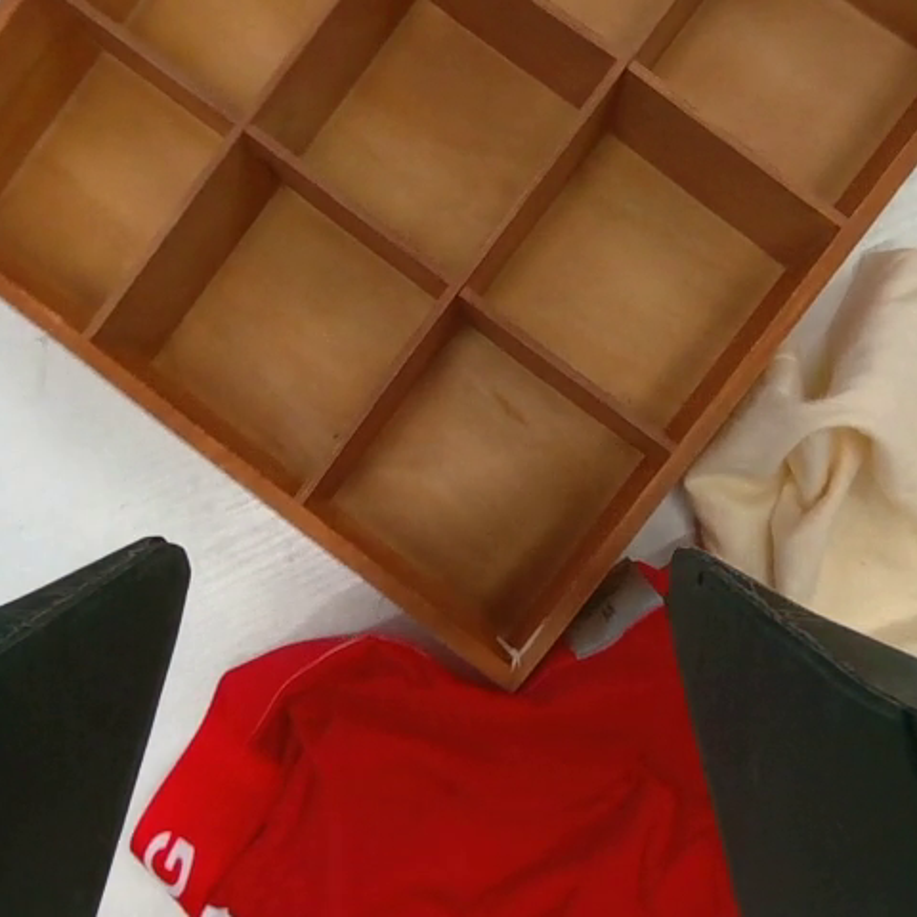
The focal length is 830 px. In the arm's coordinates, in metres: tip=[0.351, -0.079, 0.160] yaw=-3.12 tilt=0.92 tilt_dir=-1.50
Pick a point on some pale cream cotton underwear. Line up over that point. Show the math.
Pale cream cotton underwear: at (879, 486)
Going straight down, the gripper lands at: (462, 530)
Gap right in the image ≈ 0.129 m
Gap up in the image ≈ 0.016 m
Image right, in the arm's axes = (cos(yaw), sin(yaw)) = (cos(-3.12), sin(-3.12)) = (-1.000, -0.022)
Image up, in the arm's axes = (-sin(yaw), cos(yaw)) = (0.022, -1.000)
Move = gap right × image right + gap up × image up = 0.129 × (-1.000, -0.022) + 0.016 × (0.022, -1.000) = (-0.129, -0.019) m
New position = tip + move = (0.351, -0.079) + (-0.129, -0.019) = (0.222, -0.098) m
Distance to move = √((-0.129)² + (-0.019)²) = 0.130 m
Lined up before the move (within 0.02 m)? 0.130 ≥ 0.02, so no
